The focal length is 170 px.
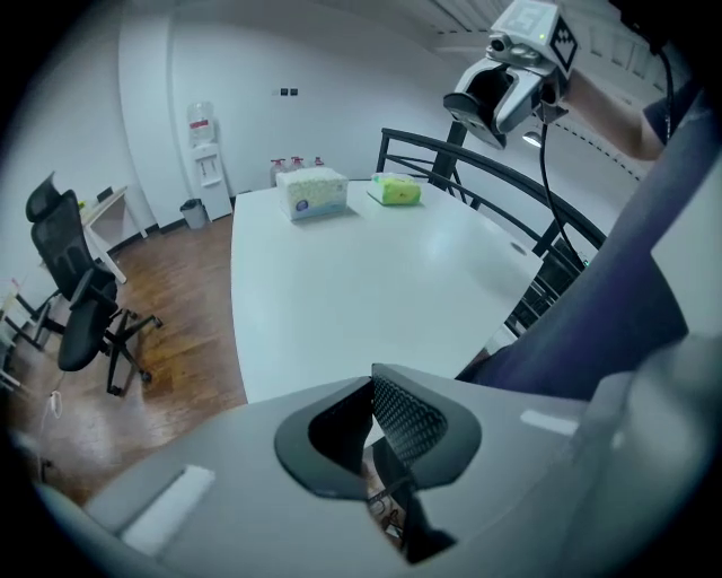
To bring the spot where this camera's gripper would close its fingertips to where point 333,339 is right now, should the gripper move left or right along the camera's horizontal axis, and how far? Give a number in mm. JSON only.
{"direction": "left", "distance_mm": 43}

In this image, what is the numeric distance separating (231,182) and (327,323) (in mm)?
2620

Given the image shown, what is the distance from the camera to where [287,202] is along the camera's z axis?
0.290 metres

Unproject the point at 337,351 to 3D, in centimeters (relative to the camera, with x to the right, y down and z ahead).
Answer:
(-2.9, 7.0, 17.3)

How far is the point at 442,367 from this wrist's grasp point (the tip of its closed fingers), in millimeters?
112

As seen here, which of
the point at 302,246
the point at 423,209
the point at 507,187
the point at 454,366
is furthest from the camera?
the point at 507,187

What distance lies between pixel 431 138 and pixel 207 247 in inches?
83.90

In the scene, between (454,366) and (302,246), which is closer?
(454,366)

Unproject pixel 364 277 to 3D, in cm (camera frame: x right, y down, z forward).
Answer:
(0.0, -1.3, 25.1)

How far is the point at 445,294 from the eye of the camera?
0.253 metres

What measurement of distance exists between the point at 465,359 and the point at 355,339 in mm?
138

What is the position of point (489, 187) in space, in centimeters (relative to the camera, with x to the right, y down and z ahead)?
(226.1, -178.5, 246.0)

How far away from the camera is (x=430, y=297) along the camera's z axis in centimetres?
24.5

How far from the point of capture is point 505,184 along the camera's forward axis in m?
2.152

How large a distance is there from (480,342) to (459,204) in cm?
60.7

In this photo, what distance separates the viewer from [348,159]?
2.319 metres

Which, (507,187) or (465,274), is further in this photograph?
(507,187)

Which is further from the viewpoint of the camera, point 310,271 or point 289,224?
point 289,224

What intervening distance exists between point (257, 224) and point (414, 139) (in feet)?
4.427

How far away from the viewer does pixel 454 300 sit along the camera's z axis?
247 mm

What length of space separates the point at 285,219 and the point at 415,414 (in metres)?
0.378

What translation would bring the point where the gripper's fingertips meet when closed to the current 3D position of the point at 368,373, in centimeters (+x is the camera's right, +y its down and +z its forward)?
(-0.5, 3.6, 5.3)

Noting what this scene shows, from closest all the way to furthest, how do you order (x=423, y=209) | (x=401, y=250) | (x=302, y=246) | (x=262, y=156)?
(x=302, y=246) < (x=401, y=250) < (x=423, y=209) < (x=262, y=156)

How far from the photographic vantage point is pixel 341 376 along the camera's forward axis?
0.157 m

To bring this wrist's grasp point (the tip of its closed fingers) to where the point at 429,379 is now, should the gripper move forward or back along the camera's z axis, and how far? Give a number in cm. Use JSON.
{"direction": "back", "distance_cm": 3.1}

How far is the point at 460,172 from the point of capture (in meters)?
2.735

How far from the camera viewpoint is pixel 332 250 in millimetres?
281
